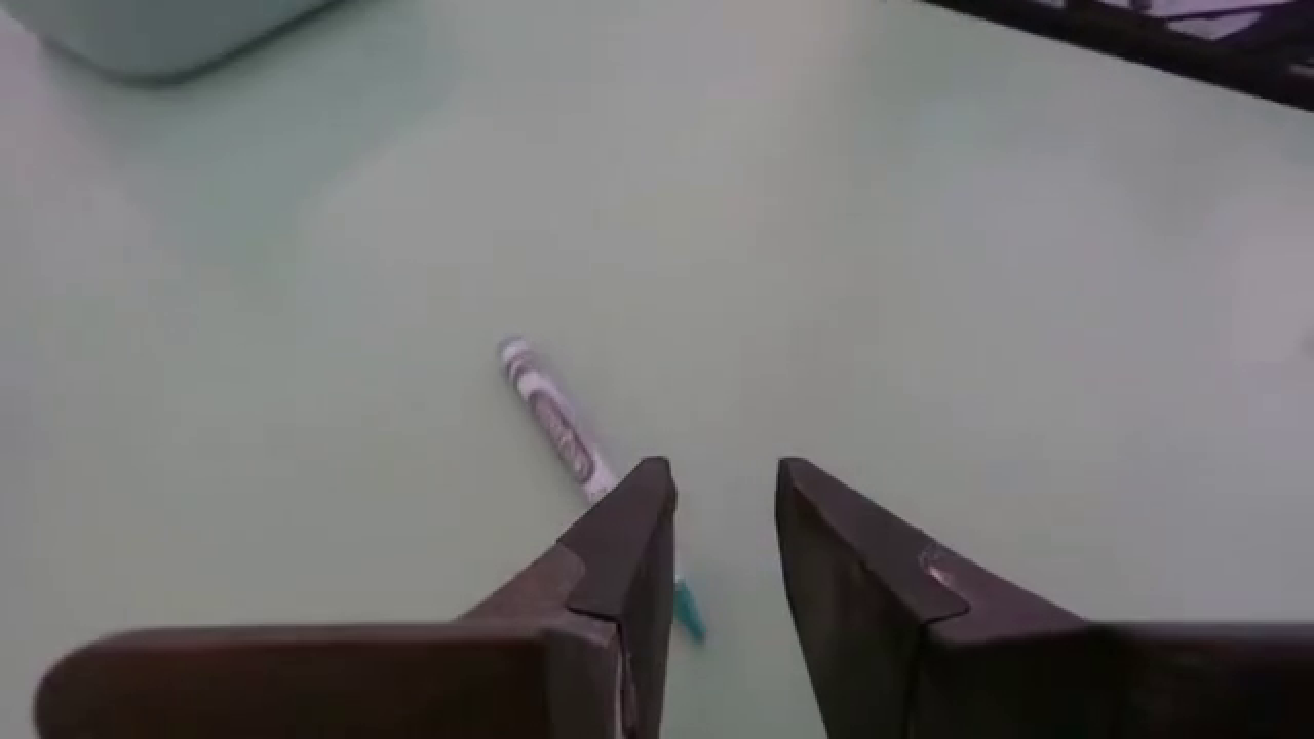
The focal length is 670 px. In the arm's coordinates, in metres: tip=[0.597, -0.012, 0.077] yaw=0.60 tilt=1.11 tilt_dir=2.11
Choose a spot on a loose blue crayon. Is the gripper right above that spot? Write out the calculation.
Loose blue crayon: pixel (549, 417)
Where the gripper would land: (679, 630)
Error right in the image: about -0.035 m
Error up in the image: about 0.055 m
Image right, in the arm's axes = (cos(yaw), sin(yaw)) = (cos(0.60), sin(0.60)) = (0.825, 0.565)
Image up, in the arm's axes = (-sin(yaw), cos(yaw)) = (-0.565, 0.825)
Move = error right * image right + error up * image up = -0.035 * (0.825, 0.565) + 0.055 * (-0.565, 0.825) = (-0.060, 0.026) m
Goal = tip + move = (0.597, -0.012) + (-0.060, 0.026) = (0.537, 0.014) m
Length of the move = sqrt((-0.060)^2 + 0.026^2) = 0.065 m
Lined up (within 0.02 m)? 0.065 >= 0.02, so no
